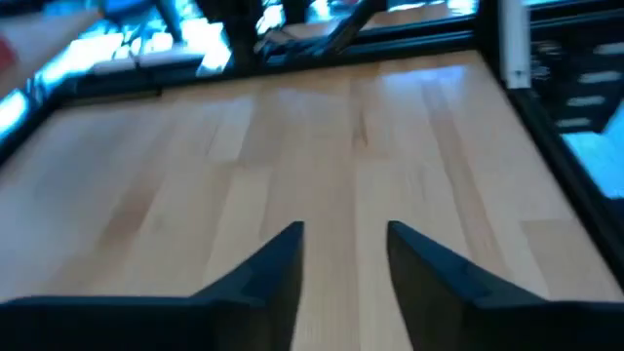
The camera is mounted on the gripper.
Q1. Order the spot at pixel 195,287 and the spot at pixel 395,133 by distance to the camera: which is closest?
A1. The spot at pixel 195,287 is closer to the camera.

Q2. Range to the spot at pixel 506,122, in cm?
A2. About 35.1 cm from the camera.

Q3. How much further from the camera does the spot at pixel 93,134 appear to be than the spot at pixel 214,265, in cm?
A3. By about 18.9 cm.

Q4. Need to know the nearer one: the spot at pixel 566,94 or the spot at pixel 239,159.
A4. Pretty sure it's the spot at pixel 239,159.

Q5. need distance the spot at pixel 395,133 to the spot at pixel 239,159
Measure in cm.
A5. About 18.9 cm, straight-line.

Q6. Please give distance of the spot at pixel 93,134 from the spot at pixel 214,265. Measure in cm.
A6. Just about 34.6 cm.

